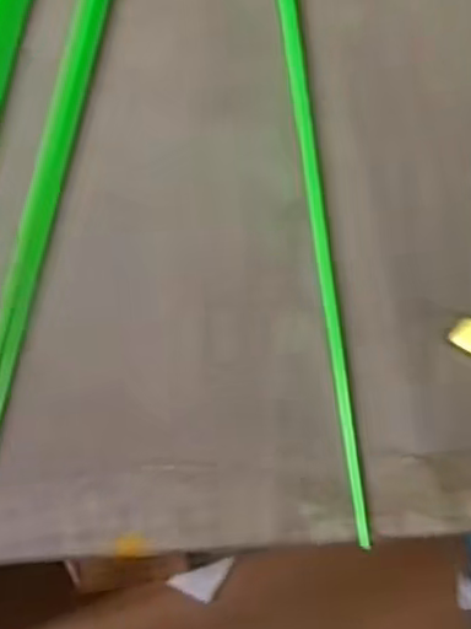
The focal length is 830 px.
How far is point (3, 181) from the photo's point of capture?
0.64 metres

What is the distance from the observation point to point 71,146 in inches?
26.17

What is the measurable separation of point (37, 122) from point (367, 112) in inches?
10.43

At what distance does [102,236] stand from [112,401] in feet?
0.49

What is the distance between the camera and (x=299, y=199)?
614 mm

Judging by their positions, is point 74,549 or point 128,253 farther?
point 128,253

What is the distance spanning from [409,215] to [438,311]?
9.3 cm

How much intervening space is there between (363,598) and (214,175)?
0.71 meters

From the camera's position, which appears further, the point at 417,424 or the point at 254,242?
the point at 254,242

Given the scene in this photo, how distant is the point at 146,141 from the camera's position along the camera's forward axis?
669mm

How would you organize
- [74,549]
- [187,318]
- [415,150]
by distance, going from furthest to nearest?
[415,150] > [187,318] > [74,549]

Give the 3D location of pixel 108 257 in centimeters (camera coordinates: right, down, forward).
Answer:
(-8.9, -3.9, 58.8)

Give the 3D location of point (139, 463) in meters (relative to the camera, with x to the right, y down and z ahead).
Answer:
(-0.055, 0.086, 0.472)

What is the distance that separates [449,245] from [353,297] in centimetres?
8.5

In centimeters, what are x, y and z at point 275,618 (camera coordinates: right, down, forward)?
(5.4, 41.7, 111.3)

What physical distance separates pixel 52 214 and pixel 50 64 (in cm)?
19.4

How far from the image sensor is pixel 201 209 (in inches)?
24.36

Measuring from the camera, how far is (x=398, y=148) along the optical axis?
647 mm

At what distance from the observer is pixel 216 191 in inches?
24.79

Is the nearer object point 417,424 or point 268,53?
point 417,424

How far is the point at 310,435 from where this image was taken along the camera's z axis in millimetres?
477

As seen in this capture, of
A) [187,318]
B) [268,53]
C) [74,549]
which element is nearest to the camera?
[74,549]

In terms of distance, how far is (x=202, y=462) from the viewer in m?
0.47
